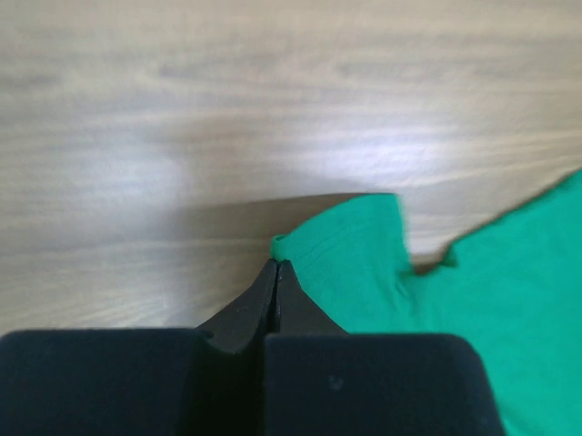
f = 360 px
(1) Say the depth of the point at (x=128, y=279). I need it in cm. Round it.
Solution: Approx. 24 cm.
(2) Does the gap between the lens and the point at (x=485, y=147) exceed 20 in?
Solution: No.
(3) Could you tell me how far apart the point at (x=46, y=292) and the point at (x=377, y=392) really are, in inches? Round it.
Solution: Approx. 10 in.
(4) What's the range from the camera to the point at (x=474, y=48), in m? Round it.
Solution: Approx. 0.27 m.
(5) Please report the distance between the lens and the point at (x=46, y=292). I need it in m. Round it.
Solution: Approx. 0.23 m.
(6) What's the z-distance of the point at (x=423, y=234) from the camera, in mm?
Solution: Approx. 290 mm.
